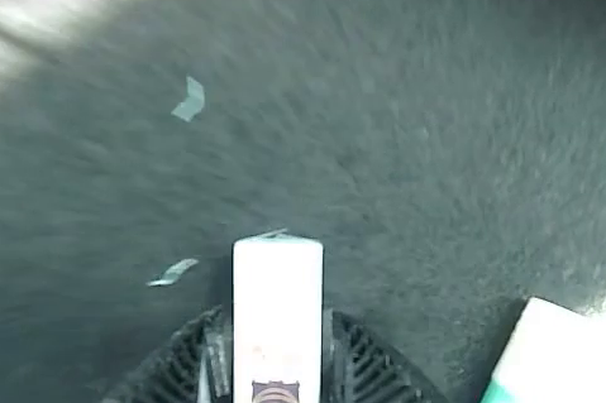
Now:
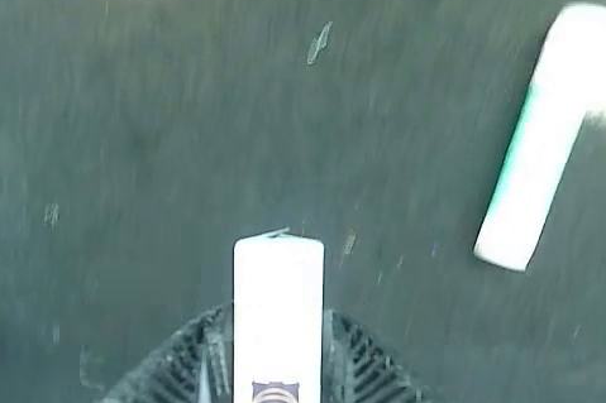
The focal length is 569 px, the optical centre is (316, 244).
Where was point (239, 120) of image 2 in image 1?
[31, 355]
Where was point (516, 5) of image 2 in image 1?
[473, 258]
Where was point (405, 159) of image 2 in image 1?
out of view
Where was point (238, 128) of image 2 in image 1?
[27, 367]
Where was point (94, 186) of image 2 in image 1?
out of view
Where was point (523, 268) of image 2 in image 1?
out of view
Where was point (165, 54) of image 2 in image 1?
out of view
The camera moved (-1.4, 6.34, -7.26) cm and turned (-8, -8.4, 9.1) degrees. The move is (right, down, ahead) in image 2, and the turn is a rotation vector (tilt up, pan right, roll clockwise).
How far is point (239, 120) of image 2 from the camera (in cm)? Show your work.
Same point in image 1: (31, 355)
Lens distortion: small
Without the rotation = (31, 355) rotated by (8, 8.4, -9.1) degrees = (146, 304)
Parallax in y = 304 - 120 = 184 px
Pixels from centre = 304 - 244 = 60 px
Depth = (focal length · move down - pixels from centre · move ahead) / parallax = (569 · 6.34 - 60 · (-7.26)) / 184 = (3607.46 - (-435.6)) / 184 = 4043.06 / 184 = 22.0 cm
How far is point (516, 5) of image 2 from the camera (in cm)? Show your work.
Same point in image 1: (473, 258)
Lens distortion: small
Without the rotation = (473, 258) rotated by (8, 8.4, -9.1) degrees = (563, 143)
Parallax in y = 143 - 5 = 138 px
Pixels from centre = 143 - 244 = -101 px
Depth = (focal length · move down - pixels from centre · move ahead) / parallax = (569 · 6.34 - (-101) · (-7.26)) / 138 = (3607.46 - 733.26) / 138 = 2874.2 / 138 = 20.8 cm
